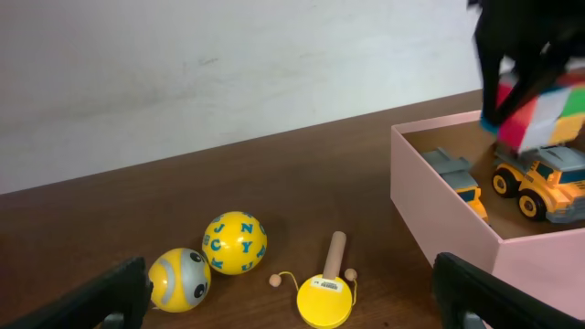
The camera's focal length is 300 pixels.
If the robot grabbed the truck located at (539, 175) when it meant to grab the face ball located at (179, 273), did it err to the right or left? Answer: right
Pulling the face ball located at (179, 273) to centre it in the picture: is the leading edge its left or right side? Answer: right
